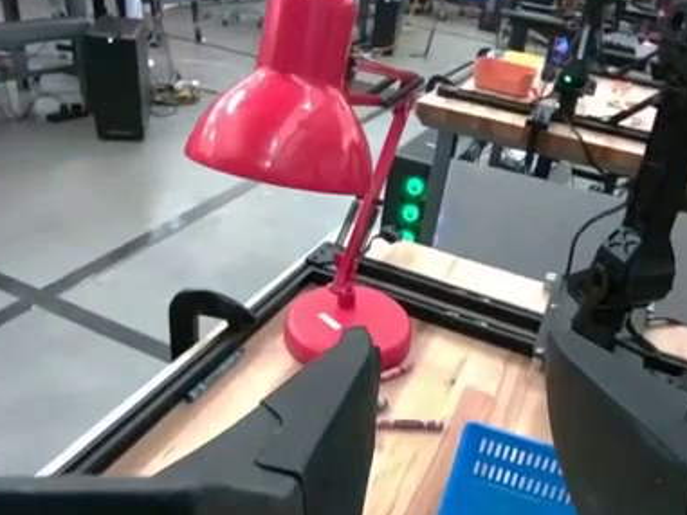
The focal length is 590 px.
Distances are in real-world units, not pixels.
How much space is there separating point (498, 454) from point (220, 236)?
7.722 ft

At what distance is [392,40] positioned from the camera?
18.259 ft

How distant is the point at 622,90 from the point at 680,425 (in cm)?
224.8

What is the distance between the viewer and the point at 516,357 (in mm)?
686

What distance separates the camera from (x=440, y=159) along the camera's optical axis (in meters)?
1.800

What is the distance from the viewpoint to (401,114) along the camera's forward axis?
0.653 meters

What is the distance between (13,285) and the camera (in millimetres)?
2278

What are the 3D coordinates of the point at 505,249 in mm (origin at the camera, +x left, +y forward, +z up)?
(-482, 1688, 24)

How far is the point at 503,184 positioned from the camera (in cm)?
162.5

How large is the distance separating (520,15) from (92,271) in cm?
232.8

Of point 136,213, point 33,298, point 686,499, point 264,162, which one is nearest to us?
point 686,499

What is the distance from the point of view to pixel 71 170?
321.5 centimetres

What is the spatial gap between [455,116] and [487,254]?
0.424 metres

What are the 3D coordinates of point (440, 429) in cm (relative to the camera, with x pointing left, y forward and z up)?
(-9.9, 57.9, -17.3)

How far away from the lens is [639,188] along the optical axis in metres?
0.574

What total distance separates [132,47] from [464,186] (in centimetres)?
253.4

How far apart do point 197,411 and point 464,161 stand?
4.166 feet

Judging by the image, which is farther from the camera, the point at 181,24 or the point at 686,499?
the point at 181,24

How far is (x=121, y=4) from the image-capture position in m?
4.259

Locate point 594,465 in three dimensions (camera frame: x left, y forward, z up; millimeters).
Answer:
(-36, 80, -30)

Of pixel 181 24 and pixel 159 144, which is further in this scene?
pixel 181 24

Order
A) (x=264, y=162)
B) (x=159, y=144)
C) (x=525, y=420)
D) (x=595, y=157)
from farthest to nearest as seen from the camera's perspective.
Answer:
(x=159, y=144), (x=595, y=157), (x=525, y=420), (x=264, y=162)

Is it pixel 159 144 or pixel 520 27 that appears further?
pixel 159 144
